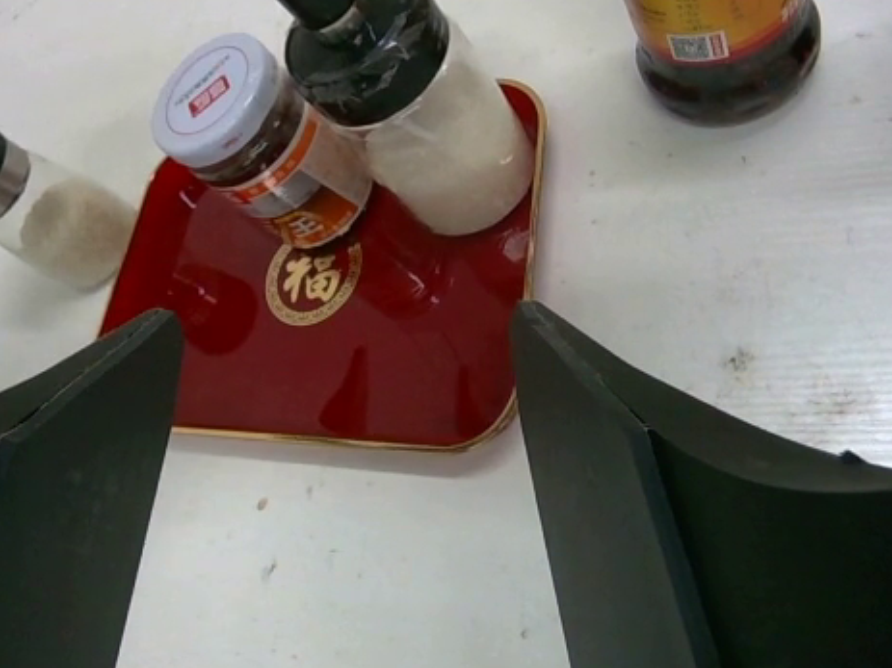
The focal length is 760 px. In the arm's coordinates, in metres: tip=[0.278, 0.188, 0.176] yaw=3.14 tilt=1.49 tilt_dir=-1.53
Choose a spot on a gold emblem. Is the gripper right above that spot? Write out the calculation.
Gold emblem: at (309, 285)
Spot straight below the gripper: (587, 500)
Error right in the picture ≈ -0.114 m
Error up in the picture ≈ 0.116 m
Picture right, in the arm's axes = (cos(yaw), sin(yaw)) = (cos(3.14), sin(3.14)) = (-1.000, 0.002)
Picture up, in the arm's axes = (-sin(yaw), cos(yaw)) = (-0.002, -1.000)
Move = error right × picture right + error up × picture up = -0.114 × (-1.000, 0.002) + 0.116 × (-0.002, -1.000) = (0.114, -0.116) m
Goal = tip + move = (0.278, 0.188) + (0.114, -0.116) = (0.392, 0.072) m
Length of the move = √(0.114² + (-0.116)²) = 0.163 m
Lined up (within 0.02 m)? 0.163 ≥ 0.02, so no
